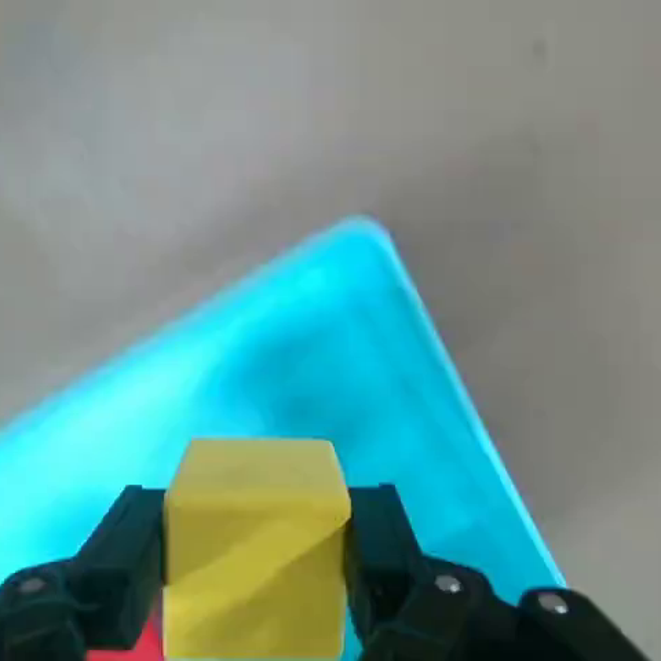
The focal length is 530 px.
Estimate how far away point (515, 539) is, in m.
0.30
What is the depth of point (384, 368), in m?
0.32
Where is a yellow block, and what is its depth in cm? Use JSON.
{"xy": [258, 510], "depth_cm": 12.2}
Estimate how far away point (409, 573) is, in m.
0.10
